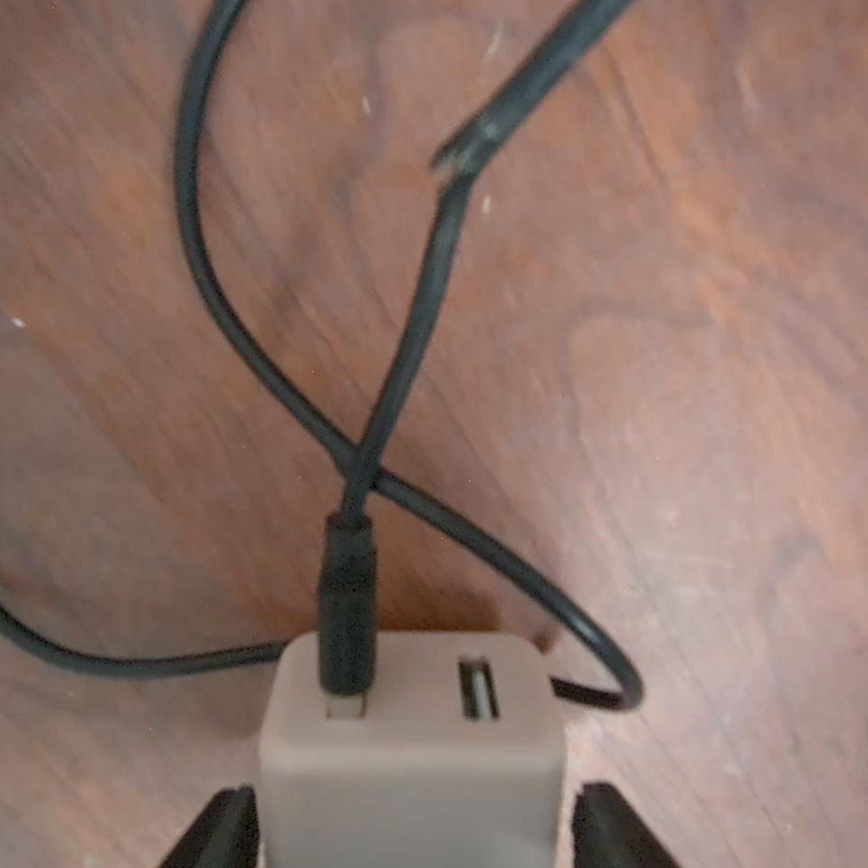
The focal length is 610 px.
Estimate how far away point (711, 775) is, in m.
0.12
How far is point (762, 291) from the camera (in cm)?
9.3
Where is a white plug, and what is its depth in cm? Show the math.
Position in the image: (406, 797)
Edge pixels: (259, 810), (559, 810)
Size in pixels = 559 - 259 = 300 px
Physical size ~ 4.1 cm
Distance = focal length * physical size / size in pixels = 610 * 4.1 / 300 = 8.3 cm
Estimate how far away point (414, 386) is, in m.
0.10
